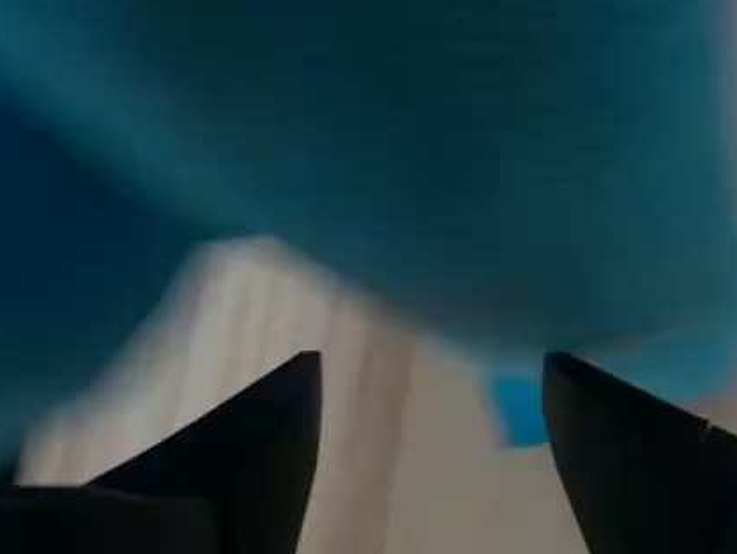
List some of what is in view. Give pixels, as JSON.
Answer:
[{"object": "blue towel", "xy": [350, 138]}]

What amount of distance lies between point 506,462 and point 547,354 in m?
0.128

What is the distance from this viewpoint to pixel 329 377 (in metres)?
0.275

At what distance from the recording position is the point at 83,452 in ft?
1.118

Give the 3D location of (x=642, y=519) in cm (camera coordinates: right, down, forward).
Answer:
(3.6, 3.2, 7.3)

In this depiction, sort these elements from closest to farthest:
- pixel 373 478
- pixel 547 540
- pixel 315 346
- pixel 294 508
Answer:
pixel 294 508 < pixel 547 540 < pixel 373 478 < pixel 315 346

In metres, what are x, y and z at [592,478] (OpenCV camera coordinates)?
(0.034, 0.031, 0.085)

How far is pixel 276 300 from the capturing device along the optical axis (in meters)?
0.304

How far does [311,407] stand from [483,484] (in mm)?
151

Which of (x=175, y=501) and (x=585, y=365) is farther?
(x=585, y=365)

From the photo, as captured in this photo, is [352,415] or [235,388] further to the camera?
[235,388]

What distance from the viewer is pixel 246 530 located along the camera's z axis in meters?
0.067

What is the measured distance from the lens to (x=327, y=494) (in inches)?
10.15

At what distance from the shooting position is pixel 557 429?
9.9 centimetres

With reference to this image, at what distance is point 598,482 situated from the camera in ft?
0.276

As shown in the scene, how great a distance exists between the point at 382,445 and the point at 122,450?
0.165 meters

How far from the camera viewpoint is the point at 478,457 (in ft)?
0.754

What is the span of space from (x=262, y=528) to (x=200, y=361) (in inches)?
10.10
